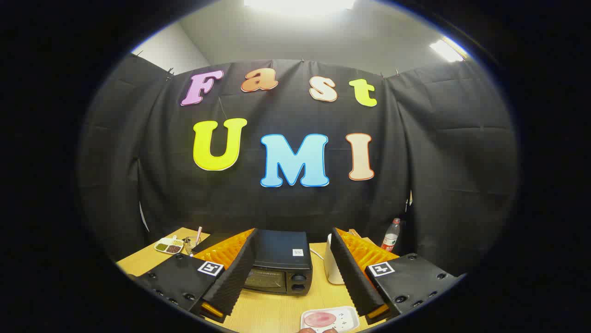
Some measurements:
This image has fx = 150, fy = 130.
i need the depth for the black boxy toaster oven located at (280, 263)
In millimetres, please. 289 millimetres
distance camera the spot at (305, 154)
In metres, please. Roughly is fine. 0.74 metres
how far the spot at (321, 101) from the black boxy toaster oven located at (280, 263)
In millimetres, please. 879 millimetres
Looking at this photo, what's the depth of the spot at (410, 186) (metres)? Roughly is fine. 0.74 metres
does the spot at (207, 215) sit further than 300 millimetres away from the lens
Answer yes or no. yes
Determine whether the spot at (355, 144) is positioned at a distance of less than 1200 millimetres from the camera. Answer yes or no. yes
